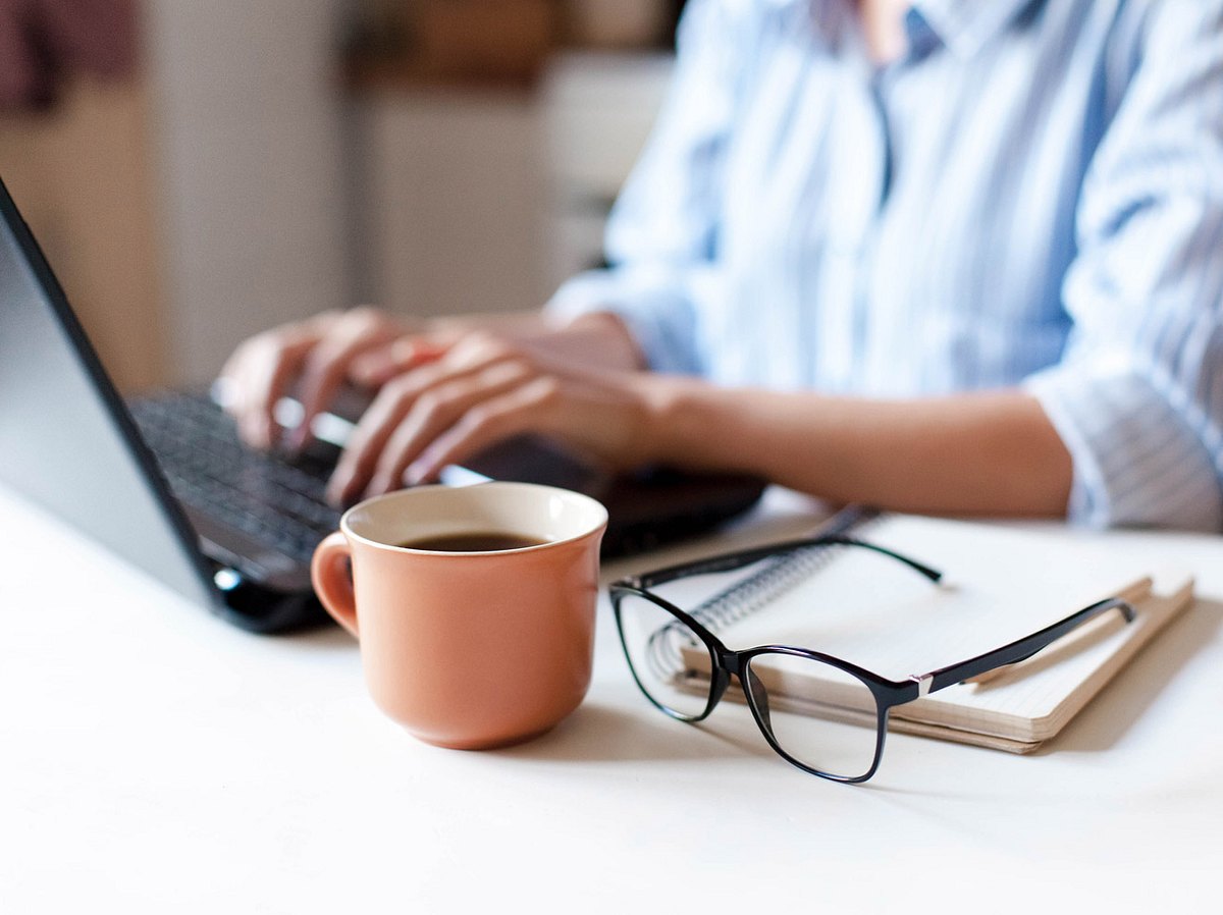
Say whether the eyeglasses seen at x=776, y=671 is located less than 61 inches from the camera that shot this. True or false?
True

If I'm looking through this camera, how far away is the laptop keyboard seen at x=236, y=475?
The laptop keyboard seen at x=236, y=475 is at a depth of 35.8 inches.

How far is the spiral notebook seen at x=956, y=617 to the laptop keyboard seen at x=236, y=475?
The Euclidean distance from the spiral notebook seen at x=956, y=617 to the laptop keyboard seen at x=236, y=475 measures 14.0 inches.

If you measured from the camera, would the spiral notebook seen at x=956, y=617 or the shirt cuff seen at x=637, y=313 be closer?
Of the spiral notebook seen at x=956, y=617 and the shirt cuff seen at x=637, y=313, the lower depth value goes to the spiral notebook.

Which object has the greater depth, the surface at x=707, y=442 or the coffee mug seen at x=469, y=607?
Out of the surface at x=707, y=442 and the coffee mug seen at x=469, y=607, the one further from the camera is the surface at x=707, y=442.

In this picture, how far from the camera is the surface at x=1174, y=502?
The camera depth at the surface at x=1174, y=502 is 34.8 inches.

